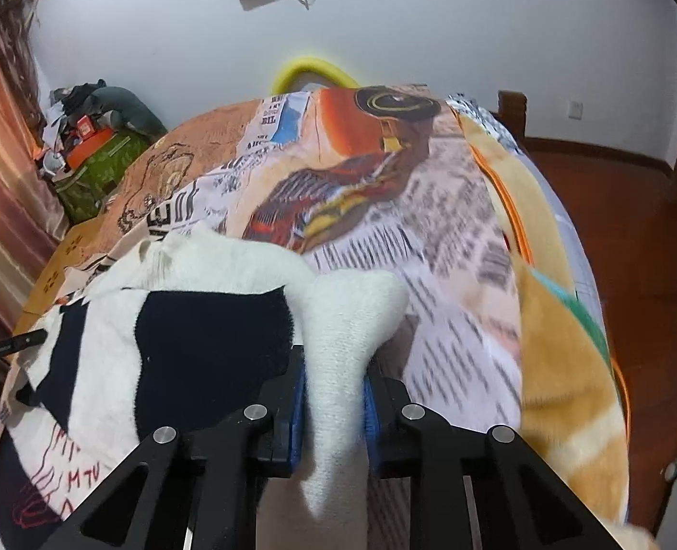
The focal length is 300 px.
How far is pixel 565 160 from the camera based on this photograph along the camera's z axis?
1.05m

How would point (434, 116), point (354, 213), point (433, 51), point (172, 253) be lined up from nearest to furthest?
point (354, 213) → point (172, 253) → point (434, 116) → point (433, 51)

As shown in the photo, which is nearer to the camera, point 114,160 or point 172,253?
point 172,253

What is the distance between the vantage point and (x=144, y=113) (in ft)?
3.68

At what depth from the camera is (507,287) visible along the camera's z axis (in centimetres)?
12.9

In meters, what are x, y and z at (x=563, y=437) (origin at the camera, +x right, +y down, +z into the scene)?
(0.116, 0.081, 0.101)

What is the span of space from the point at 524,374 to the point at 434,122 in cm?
34.4

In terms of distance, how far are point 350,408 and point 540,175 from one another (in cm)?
38.3

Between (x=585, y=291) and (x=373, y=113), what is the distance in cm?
37.2

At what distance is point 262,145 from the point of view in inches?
16.67

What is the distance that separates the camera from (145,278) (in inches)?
8.71

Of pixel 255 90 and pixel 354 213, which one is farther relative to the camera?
pixel 255 90

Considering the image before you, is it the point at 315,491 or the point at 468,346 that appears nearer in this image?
the point at 315,491

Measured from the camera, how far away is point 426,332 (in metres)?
0.14

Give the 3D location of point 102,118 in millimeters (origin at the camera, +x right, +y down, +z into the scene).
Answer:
(-1186, -811, 984)

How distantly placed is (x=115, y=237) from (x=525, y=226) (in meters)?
0.65

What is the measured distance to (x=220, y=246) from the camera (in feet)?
0.70

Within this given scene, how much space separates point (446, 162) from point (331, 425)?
0.842 ft

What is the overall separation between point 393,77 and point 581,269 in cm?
115.4

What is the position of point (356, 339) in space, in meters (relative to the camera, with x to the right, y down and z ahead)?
(0.007, 0.024, 0.109)

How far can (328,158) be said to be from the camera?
14.95 inches

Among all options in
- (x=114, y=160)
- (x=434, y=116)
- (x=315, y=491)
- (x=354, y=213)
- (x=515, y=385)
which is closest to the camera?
(x=315, y=491)

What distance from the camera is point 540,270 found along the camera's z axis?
21.5cm
